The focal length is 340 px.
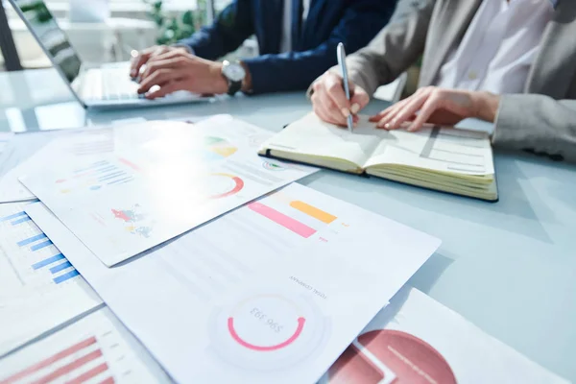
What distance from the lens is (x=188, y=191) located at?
16.6 inches

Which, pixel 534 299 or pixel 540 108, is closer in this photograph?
pixel 534 299

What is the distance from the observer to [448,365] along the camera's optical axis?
0.73 ft

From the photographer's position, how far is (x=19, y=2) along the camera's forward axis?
24.0 inches

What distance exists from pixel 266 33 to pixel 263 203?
0.98 m

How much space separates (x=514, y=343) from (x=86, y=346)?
0.29 m

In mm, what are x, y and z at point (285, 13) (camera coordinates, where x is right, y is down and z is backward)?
(-8, -611, -1183)

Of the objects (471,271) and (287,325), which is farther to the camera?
(471,271)

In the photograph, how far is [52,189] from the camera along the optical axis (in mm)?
408

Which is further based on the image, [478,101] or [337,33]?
[337,33]

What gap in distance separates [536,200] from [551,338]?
0.84 ft

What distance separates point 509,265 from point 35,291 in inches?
16.1

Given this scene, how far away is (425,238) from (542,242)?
0.13m

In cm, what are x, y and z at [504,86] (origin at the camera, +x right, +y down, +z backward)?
(50, -24, -79)

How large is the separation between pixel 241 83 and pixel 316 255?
0.65 metres

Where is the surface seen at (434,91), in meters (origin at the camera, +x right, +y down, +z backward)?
(0.27, -0.18, -0.63)

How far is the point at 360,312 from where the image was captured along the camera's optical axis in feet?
0.83

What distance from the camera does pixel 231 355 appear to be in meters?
0.22

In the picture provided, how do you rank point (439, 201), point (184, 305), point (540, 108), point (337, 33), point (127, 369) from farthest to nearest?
point (337, 33)
point (540, 108)
point (439, 201)
point (184, 305)
point (127, 369)

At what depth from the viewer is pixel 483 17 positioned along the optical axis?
0.79 m

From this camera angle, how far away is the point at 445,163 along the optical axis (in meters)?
0.48

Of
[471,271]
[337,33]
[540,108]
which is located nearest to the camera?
[471,271]

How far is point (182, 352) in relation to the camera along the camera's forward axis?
219mm
